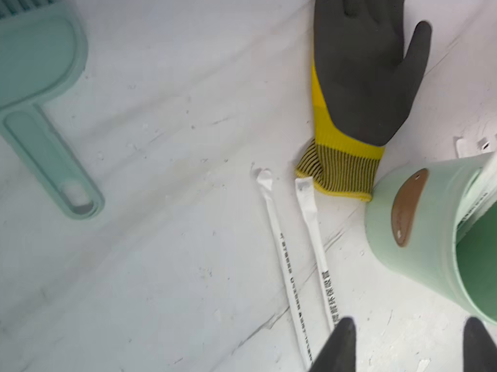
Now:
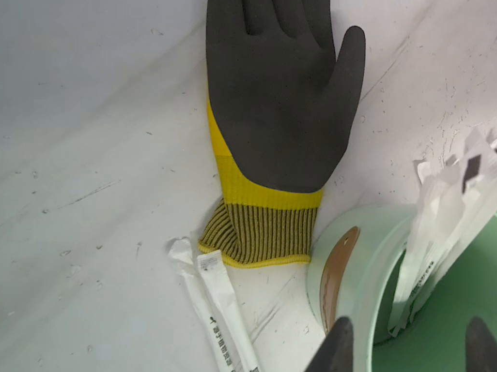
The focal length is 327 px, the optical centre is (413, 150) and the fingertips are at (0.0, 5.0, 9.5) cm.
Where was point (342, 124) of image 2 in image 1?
[407, 97]
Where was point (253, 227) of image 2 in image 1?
[334, 165]
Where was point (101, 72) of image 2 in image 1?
[237, 29]
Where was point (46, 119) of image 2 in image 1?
[198, 59]
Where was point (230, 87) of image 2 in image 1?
[329, 55]
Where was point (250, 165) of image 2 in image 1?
[338, 117]
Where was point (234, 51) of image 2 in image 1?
[334, 27]
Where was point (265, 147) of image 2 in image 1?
[350, 105]
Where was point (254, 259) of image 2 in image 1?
[333, 189]
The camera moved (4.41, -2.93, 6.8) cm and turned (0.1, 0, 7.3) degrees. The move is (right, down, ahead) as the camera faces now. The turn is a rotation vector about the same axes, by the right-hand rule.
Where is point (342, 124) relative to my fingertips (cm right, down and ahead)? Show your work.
In image 1: (407, 97)
Lens distortion: small
Corrected for the turn = (407, 97) rotated by (-0.1, 0, -7.3) degrees = (400, 99)
Disparity in x = 400 - 342 = 58 px
Pixels from centre = 400 - 413 = -13 px
Depth = (focal length * move right - pixels from centre * move ahead) / disparity = (327 * 4.41 - (-13) * 6.8) / 58 = (1442.07 - (-88.4)) / 58 = 1530.47 / 58 = 26.4 cm
Right of the camera = (x - centre x) * depth / focal length = (342 - 413) * 26.4 / 327 = -5.7 cm
Down from the camera = (y - centre y) * depth / focal length = (124 - 150) * 26.4 / 327 = -2.1 cm
From the fingertips = (right, down, depth) - fingertips = (-5.7, -2.1, 26.4) - (0.0, 5.0, 9.5) = (-5.7, -7.1, 16.9) cm
Between the fingers? no
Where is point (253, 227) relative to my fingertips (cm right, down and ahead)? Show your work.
In image 1: (334, 165)
Lens distortion: small
Corrected for the turn = (334, 165) rotated by (-0.1, 0, -7.3) degrees = (337, 175)
Disparity in x = 337 - 253 = 84 px
Pixels from centre = 337 - 413 = -76 px
Depth = (focal length * move right - pixels from centre * move ahead) / disparity = (327 * 4.41 - (-76) * 6.8) / 84 = (1442.07 - (-516.8)) / 84 = 1958.87 / 84 = 23.3 cm
Right of the camera: about -11.4 cm
Down from the camera: about 5.1 cm
From the fingertips = (right, down, depth) - fingertips = (-11.4, 5.1, 23.3) - (0.0, 5.0, 9.5) = (-11.4, 0.1, 13.8) cm
Between the fingers? no
